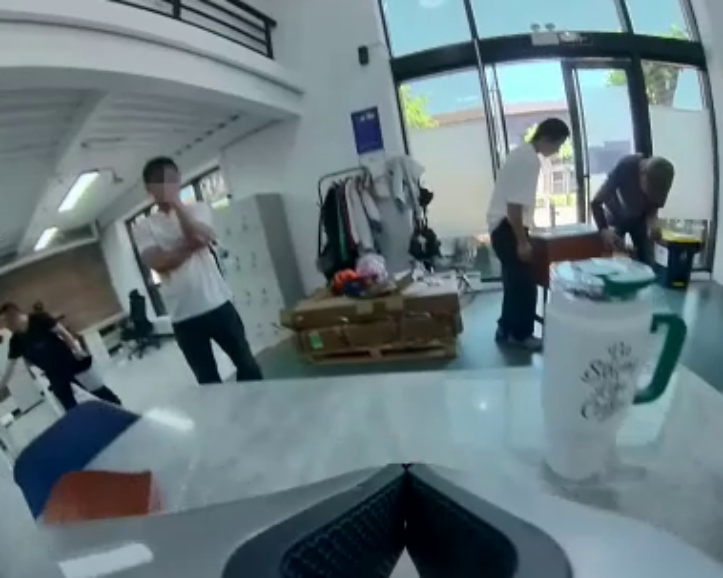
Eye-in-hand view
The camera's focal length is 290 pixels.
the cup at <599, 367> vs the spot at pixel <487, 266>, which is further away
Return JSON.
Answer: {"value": "spot at pixel <487, 266>"}
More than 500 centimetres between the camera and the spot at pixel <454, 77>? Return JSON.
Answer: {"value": false}
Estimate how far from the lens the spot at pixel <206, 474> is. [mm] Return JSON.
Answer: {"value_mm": 365}
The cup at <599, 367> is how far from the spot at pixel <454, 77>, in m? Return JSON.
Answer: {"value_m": 3.298}
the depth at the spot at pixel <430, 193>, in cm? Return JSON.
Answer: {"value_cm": 249.4}
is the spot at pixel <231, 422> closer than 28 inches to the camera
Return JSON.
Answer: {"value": true}
